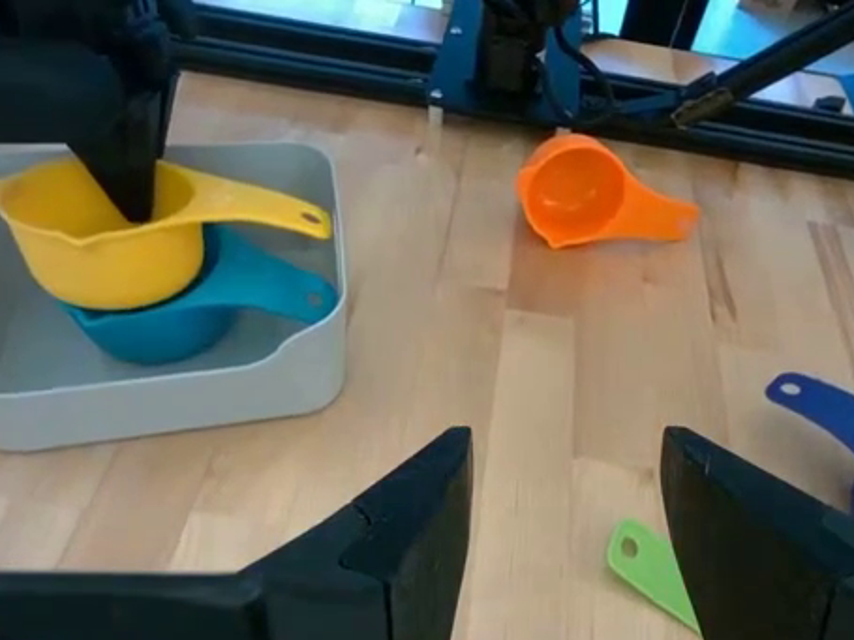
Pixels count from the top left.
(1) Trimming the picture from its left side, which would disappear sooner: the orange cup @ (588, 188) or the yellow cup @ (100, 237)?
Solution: The yellow cup.
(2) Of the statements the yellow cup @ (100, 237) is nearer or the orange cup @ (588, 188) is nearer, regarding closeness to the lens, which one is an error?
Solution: The orange cup is nearer.
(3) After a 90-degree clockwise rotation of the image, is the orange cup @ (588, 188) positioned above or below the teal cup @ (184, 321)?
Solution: Below.
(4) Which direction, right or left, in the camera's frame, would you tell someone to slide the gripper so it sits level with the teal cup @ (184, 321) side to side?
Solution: Left.
